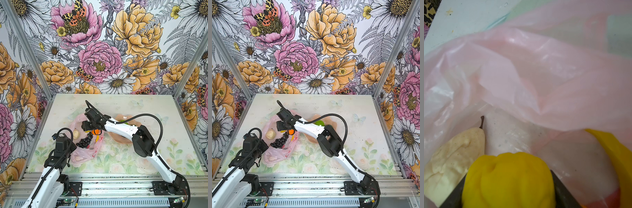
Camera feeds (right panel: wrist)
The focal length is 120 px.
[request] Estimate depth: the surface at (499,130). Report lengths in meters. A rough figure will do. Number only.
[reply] 0.16
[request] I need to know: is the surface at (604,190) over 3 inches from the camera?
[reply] yep
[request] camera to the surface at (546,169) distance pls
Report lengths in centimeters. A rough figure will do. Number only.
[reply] 8
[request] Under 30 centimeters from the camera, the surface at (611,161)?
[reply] yep
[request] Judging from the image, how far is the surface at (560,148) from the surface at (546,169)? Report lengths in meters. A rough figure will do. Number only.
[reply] 0.07
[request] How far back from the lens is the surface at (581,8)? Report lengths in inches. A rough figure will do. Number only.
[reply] 7
